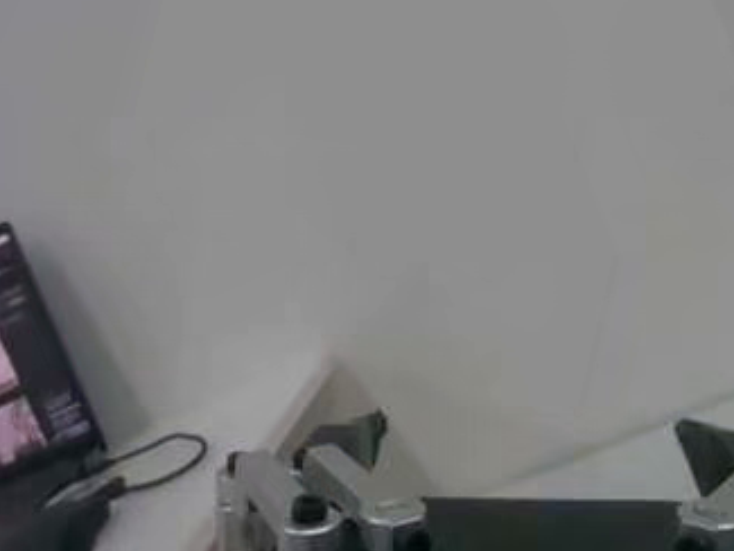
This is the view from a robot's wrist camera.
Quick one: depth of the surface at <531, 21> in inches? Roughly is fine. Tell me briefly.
Around 25 inches.
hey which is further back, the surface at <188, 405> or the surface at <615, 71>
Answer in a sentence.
The surface at <188, 405> is deeper.
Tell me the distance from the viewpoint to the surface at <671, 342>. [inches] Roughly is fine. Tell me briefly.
Close to 27 inches.
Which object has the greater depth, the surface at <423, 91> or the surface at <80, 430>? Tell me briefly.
the surface at <80, 430>
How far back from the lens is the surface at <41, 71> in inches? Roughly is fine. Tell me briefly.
Close to 30 inches.
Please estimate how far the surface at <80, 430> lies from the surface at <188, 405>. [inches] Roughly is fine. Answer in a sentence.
They're about 4 inches apart.
